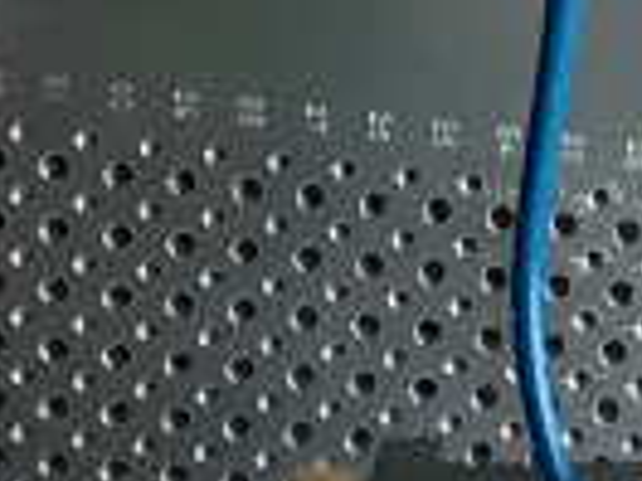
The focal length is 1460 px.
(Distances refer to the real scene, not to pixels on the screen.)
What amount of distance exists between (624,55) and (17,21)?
0.593 ft

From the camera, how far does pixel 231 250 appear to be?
467 mm

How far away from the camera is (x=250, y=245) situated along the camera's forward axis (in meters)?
0.469

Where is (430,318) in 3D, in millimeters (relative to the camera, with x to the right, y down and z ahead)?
(34, 24, 459)

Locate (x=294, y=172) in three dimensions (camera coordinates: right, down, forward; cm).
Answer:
(-0.8, -2.1, 45.7)

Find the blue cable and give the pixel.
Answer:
[552, 148]

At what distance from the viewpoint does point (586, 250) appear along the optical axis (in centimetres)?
44.3

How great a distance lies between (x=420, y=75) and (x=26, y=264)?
0.139m

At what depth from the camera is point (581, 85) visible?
1.419 feet

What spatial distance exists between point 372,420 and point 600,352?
0.252 ft

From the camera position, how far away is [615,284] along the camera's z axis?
44.9cm

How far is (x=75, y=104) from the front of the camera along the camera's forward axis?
46.6cm

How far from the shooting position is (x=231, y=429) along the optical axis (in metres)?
0.483

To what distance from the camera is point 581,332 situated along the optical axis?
450 mm
